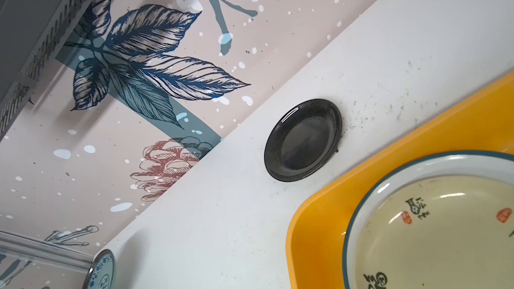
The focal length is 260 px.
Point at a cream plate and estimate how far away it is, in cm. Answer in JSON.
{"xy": [479, 236], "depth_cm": 19.8}
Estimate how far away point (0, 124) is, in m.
0.385
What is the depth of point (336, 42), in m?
0.512
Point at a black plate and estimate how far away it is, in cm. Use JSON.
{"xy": [301, 145], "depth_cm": 43.9}
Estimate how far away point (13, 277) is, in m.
0.703
